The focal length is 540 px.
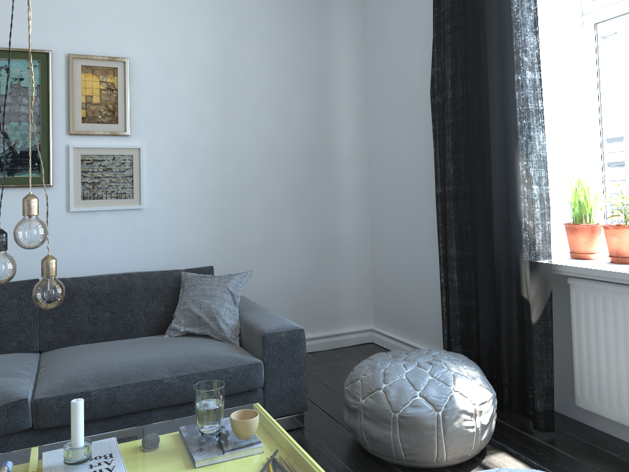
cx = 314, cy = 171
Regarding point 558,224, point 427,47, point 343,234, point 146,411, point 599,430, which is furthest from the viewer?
point 343,234

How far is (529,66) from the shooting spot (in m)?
2.54

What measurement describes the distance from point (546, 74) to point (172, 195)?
235 cm

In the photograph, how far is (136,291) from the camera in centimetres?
302

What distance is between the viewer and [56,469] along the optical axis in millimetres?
9692

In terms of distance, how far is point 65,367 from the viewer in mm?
2423

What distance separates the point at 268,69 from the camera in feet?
12.7

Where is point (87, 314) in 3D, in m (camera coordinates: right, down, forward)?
(-1.21, 0.77, 2.89)

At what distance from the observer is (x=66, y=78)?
10.8 ft

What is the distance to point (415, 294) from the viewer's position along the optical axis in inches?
142

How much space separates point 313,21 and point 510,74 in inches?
70.7

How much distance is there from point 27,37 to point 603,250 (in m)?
3.49

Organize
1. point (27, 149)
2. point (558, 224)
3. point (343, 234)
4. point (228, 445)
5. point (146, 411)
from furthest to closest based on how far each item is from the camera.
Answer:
point (228, 445)
point (343, 234)
point (27, 149)
point (558, 224)
point (146, 411)

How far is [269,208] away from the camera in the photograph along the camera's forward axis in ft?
12.5

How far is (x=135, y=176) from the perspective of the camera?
11.3 feet

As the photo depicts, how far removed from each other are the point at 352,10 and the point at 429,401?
2.97 metres

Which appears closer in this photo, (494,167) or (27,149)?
(494,167)

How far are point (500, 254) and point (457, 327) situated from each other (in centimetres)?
56

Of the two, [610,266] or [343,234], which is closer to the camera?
[610,266]

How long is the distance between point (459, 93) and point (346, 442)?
6.13 ft

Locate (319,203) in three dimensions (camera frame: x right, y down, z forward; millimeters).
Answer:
(34, 233, 3979)

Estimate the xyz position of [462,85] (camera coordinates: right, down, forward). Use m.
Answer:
(0.81, -0.47, 2.96)

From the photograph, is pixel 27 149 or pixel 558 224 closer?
pixel 558 224
